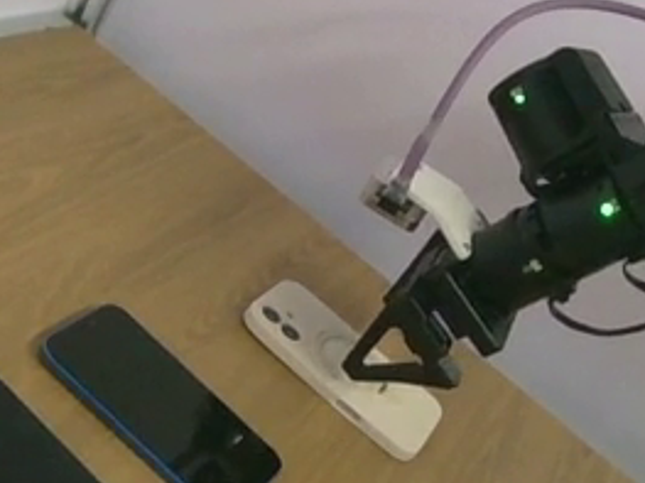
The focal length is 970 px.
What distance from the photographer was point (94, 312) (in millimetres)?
577

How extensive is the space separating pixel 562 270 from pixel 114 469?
0.279 metres

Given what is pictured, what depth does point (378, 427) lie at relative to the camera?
0.640 metres

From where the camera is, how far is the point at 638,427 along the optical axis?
2.739 ft

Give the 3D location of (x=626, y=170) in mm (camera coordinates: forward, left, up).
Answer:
(532, -168, 39)

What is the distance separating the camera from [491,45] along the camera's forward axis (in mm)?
773

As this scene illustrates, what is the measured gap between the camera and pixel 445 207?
607mm

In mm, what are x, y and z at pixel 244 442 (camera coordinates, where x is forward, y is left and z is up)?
(565, 46, -118)

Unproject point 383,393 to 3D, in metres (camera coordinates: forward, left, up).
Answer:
(0.668, -0.043, -0.106)

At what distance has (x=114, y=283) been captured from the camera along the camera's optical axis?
62.3 cm

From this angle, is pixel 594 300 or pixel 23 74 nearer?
pixel 23 74

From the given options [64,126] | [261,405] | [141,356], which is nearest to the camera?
[141,356]

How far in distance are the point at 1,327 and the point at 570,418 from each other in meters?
0.522

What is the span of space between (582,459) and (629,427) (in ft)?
0.308

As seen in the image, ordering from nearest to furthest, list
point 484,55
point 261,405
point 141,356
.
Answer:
point 141,356 → point 261,405 → point 484,55

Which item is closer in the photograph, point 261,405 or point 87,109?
point 261,405

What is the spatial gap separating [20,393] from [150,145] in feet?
0.992

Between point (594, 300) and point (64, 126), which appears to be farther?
point (594, 300)

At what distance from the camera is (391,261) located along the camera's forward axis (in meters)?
0.879

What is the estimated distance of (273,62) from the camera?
0.864 metres

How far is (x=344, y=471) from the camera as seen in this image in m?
0.604

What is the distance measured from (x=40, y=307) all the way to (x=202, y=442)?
126 mm

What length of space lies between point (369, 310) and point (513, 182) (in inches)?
6.66
